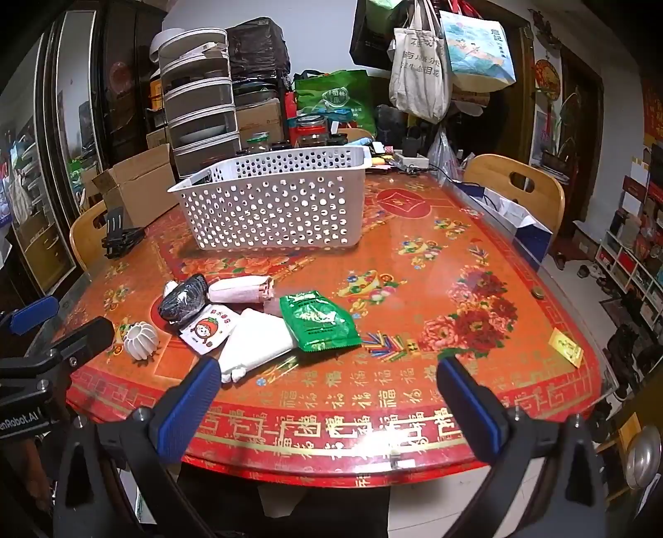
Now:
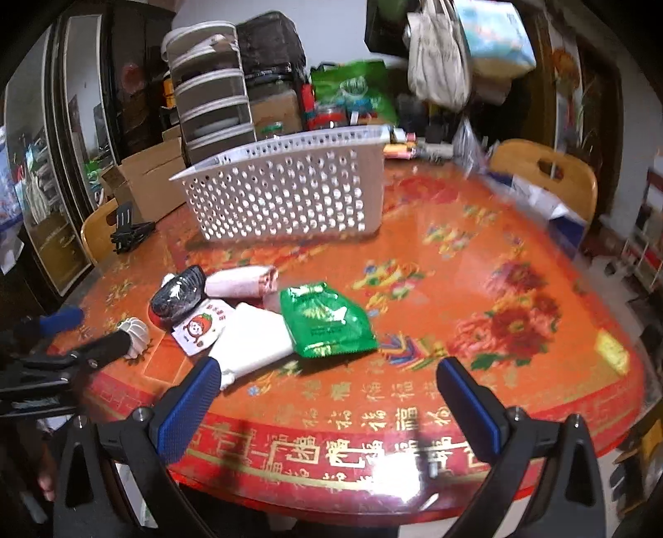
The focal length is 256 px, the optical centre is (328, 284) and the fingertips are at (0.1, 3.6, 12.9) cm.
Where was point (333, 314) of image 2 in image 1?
[325, 317]
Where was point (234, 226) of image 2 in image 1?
[228, 237]
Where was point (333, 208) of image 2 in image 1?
[320, 224]
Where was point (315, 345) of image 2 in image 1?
[312, 342]
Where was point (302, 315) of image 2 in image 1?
[299, 318]
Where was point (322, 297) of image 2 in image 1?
[315, 303]
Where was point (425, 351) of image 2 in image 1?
[400, 346]
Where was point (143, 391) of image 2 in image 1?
[156, 389]
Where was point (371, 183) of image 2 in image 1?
[353, 202]
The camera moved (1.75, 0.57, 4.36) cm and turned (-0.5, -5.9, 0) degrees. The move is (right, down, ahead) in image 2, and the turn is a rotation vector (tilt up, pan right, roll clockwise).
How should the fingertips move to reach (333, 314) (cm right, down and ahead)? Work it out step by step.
Same point in image 1: (325, 317)
Lens distortion: small
Without the rotation = (325, 317) rotated by (0.5, 5.9, 0) degrees = (351, 315)
Shift in x = 351 - 333 = 18 px
Pixels from centre = 351 - 328 = 23 px
Depth = (focal length * move right - pixels from centre * move ahead) / shift = (256 * 1.75 - 23 * 4.36) / 18 = (448 - 100.28) / 18 = 347.72 / 18 = 19.3 cm
Right of the camera = (x - centre x) * depth / focal length = (333 - 328) * 19.3 / 256 = 0.4 cm
Down from the camera = (y - centre y) * depth / focal length = (314 - 284) * 19.3 / 256 = 2.3 cm
From the fingertips = (right, down, depth) - fingertips = (0.4, 2.3, 19.3) - (0.1, 3.6, 12.9) = (0.3, -1.3, 6.4) cm
Is that point where the fingertips would close? no
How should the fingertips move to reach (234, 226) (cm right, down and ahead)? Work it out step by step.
Same point in image 1: (228, 237)
Lens distortion: small
Without the rotation = (228, 237) rotated by (0.5, 5.9, 0) degrees = (257, 236)
Shift in x = 257 - 234 = 23 px
Pixels from centre = 257 - 328 = -71 px
Depth = (focal length * move right - pixels from centre * move ahead) / shift = (256 * 1.75 - (-71) * 4.36) / 23 = (448 - (-309.56)) / 23 = 757.56 / 23 = 32.9 cm
Right of the camera ~ -13.0 cm
Down from the camera ~ -7.9 cm
From the fingertips = (right, down, depth) - fingertips = (-13.0, -7.9, 32.9) - (0.1, 3.6, 12.9) = (-13.1, -11.5, 20.0) cm
Is that point where the fingertips would close? no
